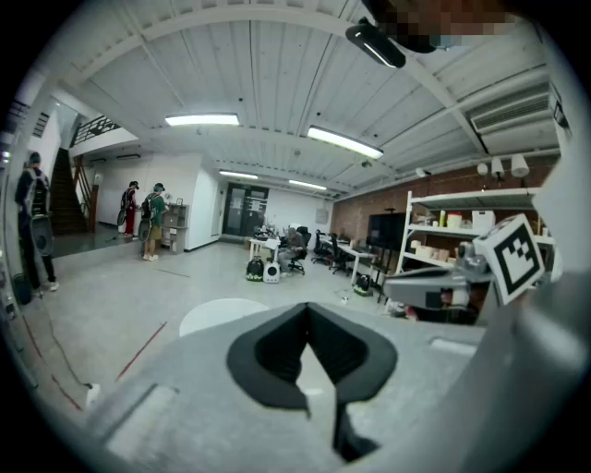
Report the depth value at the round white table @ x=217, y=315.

Roughly 604 millimetres.

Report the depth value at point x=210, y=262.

Roughly 2941 millimetres.

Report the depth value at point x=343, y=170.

Roughly 3508 millimetres.

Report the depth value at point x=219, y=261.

Roughly 3136 millimetres.

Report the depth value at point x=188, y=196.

Roughly 3094 millimetres.

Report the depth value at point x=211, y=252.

Roughly 3754 millimetres.

